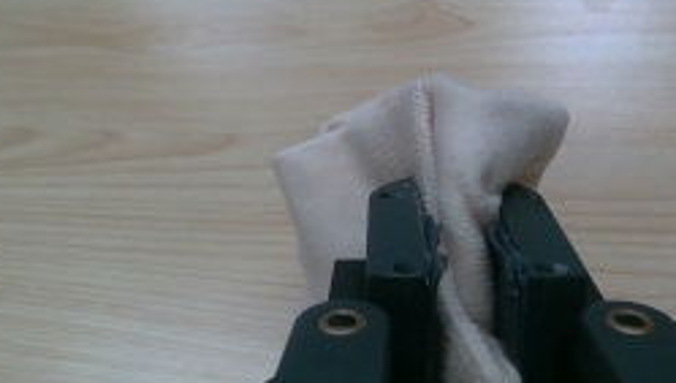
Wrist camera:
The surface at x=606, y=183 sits 169 millimeters from the camera.
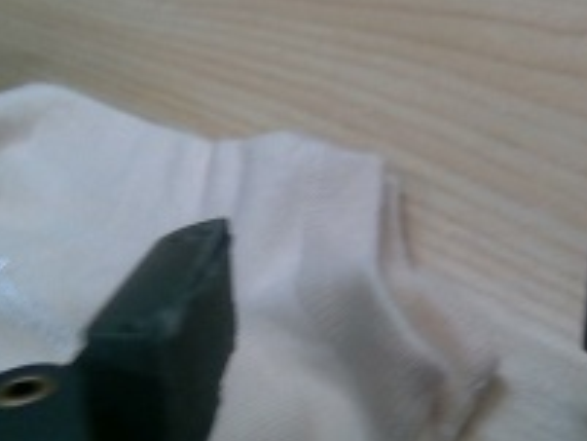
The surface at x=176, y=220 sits 165 millimeters from the camera.
